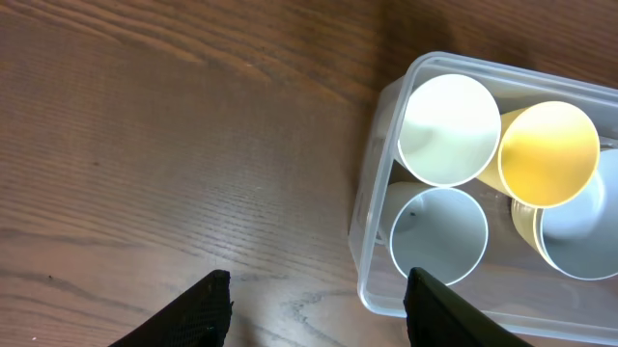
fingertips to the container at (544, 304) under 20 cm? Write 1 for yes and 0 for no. 0
